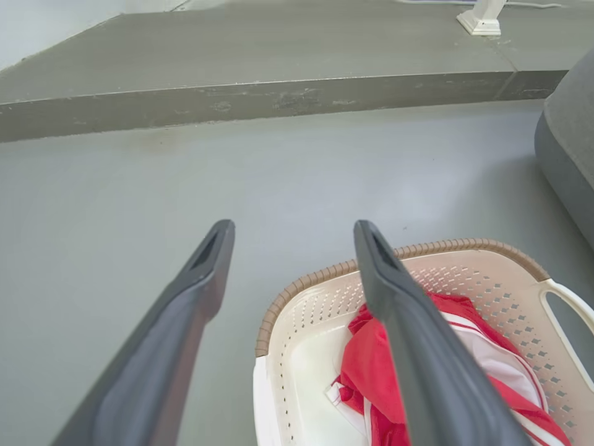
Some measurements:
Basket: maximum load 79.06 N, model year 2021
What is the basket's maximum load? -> 79.06 N
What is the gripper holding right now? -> Nothing, its jaws are open and empty.
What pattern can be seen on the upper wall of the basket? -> It has rows of small holes or dimples.
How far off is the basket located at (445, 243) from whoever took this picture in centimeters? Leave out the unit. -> 30.6
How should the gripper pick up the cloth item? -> Pinch a raised fold of the fabric and lift slowly so it doesn't snag on the rim around it.
